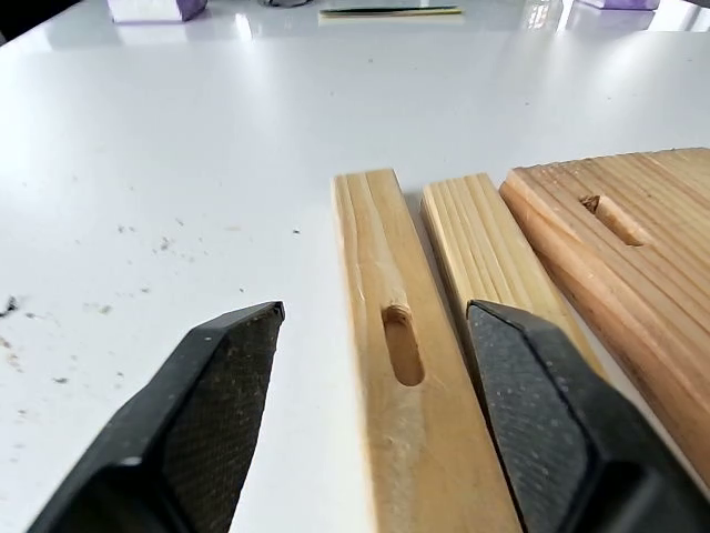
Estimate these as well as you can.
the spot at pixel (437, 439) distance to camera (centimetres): 9
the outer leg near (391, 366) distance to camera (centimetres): 11
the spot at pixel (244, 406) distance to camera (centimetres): 7
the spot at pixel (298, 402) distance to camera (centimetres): 11
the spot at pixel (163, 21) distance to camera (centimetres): 44
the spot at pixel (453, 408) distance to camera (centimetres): 10
